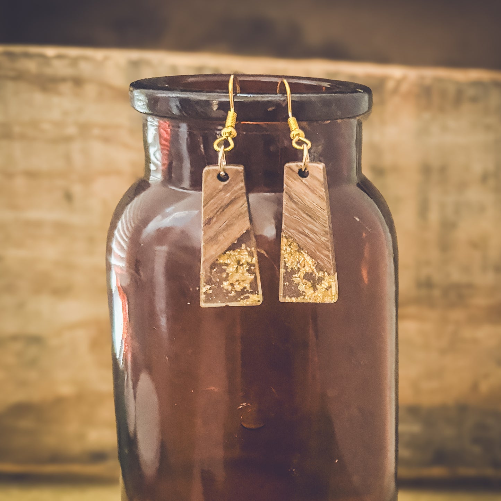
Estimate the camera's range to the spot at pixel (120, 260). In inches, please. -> Roughly 8.5 inches.
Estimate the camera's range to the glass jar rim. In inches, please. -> Roughly 7.8 inches.
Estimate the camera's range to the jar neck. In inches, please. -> Roughly 8.0 inches.
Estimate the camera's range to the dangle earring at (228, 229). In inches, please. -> Roughly 7.6 inches.
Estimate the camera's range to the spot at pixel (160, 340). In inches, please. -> Roughly 8.3 inches.
